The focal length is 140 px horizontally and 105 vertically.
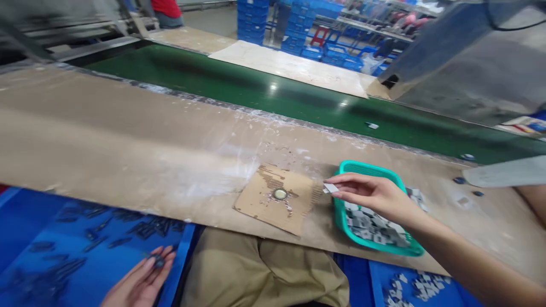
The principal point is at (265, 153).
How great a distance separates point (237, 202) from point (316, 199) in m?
0.174

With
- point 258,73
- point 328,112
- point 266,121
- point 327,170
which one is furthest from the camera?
point 258,73

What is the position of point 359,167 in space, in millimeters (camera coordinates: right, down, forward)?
(225, 45, 326)

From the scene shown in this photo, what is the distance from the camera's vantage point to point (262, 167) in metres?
0.333

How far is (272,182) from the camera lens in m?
0.313

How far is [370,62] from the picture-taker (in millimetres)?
2502

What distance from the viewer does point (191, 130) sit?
358 mm

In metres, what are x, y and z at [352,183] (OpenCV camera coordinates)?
(0.158, 0.072, 0.247)

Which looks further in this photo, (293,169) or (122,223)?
(122,223)

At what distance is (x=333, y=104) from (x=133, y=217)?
34.01 inches

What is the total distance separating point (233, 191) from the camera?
0.287 meters

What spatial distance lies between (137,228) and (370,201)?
581mm

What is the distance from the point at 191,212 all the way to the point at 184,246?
143 millimetres

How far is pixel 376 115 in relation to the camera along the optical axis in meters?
0.578

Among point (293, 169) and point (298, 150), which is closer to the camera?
point (293, 169)

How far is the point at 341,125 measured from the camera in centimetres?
49.0

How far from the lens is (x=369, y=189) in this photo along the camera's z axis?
0.220 m

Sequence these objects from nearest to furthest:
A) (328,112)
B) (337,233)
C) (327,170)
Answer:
(337,233)
(327,170)
(328,112)

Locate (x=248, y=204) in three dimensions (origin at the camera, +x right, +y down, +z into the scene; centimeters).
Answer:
(-3.6, 13.8, 27.6)

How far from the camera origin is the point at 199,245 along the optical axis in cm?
34.2

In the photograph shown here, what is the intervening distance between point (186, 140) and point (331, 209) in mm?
404

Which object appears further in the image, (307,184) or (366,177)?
(307,184)

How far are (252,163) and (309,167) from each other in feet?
0.501
